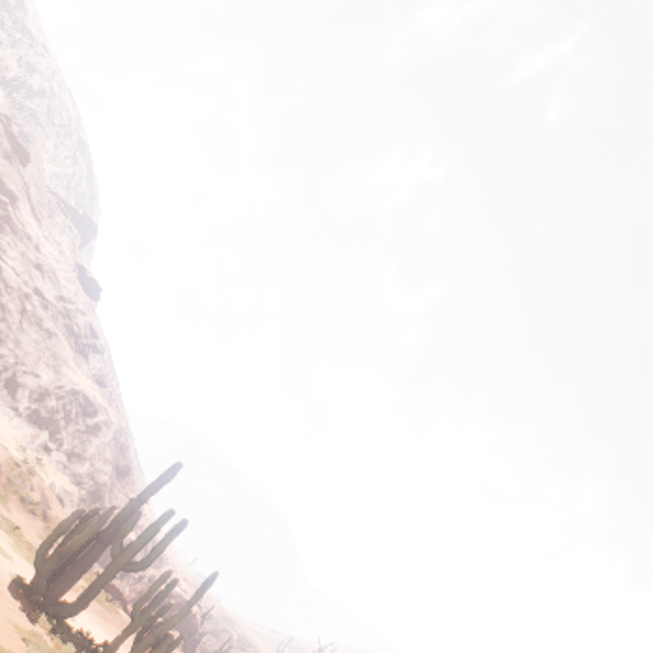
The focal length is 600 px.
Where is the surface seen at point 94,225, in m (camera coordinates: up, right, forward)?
(11.26, -27.06, 72.70)

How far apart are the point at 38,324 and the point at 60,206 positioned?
78.8 feet

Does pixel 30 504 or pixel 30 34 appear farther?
pixel 30 34

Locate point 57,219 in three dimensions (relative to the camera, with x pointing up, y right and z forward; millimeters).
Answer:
(10869, -28697, 66568)

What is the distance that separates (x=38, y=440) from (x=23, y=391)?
386cm

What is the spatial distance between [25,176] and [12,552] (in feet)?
159

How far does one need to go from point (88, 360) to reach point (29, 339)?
9846 mm

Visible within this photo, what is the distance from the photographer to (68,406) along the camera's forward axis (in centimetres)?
4745

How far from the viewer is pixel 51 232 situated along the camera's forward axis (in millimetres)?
62887

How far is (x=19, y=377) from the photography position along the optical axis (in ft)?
147

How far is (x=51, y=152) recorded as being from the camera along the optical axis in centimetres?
7826

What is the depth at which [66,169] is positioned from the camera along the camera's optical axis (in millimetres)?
81849

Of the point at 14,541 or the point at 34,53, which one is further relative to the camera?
the point at 34,53

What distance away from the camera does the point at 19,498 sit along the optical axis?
28468 millimetres

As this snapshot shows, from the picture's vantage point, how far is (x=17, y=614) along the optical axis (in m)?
13.9

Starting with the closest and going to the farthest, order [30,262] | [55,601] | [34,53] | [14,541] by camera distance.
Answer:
[55,601] < [14,541] < [30,262] < [34,53]

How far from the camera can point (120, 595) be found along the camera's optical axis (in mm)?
28835

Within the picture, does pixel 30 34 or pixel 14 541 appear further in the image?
pixel 30 34

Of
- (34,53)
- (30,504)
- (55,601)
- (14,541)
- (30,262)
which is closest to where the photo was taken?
(55,601)

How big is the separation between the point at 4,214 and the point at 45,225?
35.5 feet

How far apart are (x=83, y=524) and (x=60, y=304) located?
4194cm

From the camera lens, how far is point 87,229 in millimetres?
71917

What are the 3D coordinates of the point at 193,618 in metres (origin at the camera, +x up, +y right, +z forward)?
(-22.75, -10.22, 44.61)
